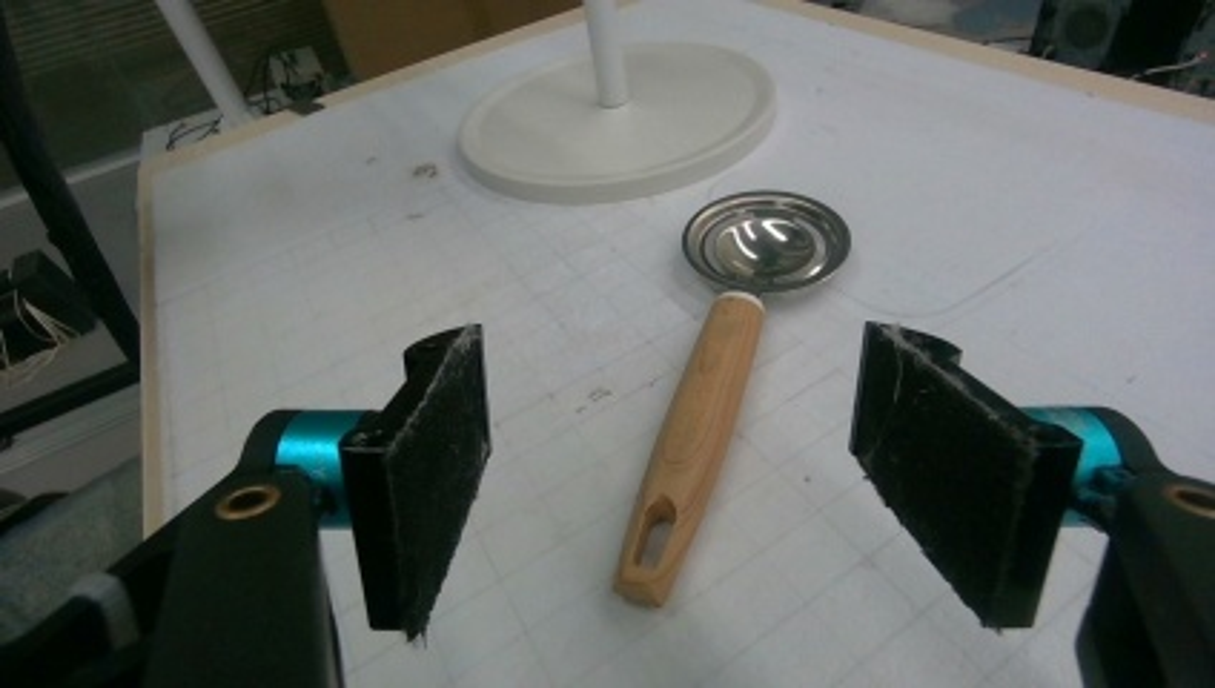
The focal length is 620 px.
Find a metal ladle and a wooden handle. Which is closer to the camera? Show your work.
Metal ladle: at (766, 236), depth: about 27.6 cm
Wooden handle: at (697, 425), depth: about 20.1 cm
Depths: 20.1 < 27.6
Closer to the camera: wooden handle
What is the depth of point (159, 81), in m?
2.318
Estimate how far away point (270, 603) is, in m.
0.051
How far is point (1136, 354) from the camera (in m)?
0.215
